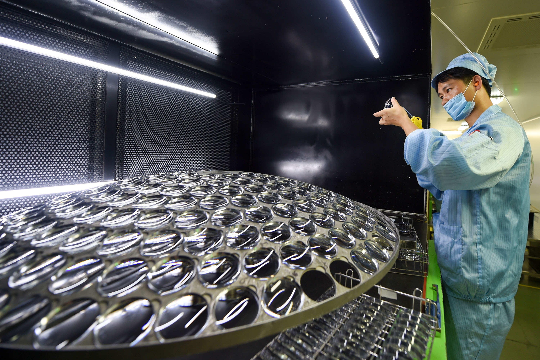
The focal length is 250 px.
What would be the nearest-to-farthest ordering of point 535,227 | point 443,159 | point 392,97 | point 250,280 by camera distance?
point 250,280 < point 443,159 < point 392,97 < point 535,227

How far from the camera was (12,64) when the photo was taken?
1.02m

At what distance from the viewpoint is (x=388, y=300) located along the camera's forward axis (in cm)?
109

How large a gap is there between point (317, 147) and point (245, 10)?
52.7 inches

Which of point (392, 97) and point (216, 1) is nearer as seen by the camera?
point (216, 1)

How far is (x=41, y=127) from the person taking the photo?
1.12m

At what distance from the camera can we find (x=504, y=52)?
2158mm

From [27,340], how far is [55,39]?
134 cm

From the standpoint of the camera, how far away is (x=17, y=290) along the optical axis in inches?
15.3

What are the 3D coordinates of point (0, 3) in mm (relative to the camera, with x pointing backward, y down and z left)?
(-971, -677, 1036)

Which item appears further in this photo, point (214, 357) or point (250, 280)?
point (214, 357)

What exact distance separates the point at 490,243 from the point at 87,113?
2049 mm

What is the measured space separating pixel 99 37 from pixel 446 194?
1.96 metres

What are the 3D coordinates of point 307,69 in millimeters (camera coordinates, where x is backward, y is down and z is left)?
(-1832, -801, -275)

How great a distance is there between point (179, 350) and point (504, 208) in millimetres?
1464

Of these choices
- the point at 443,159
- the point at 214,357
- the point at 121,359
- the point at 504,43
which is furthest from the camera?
the point at 504,43

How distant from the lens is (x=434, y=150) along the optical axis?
1010 mm

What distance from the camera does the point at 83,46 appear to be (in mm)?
1241

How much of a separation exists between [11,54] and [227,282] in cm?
129

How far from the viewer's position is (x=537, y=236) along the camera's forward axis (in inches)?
157

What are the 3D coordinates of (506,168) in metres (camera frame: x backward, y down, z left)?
(-1.02, -0.05, -0.96)

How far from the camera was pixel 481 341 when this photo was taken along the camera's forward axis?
3.93 feet

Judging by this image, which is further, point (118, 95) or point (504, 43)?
point (504, 43)
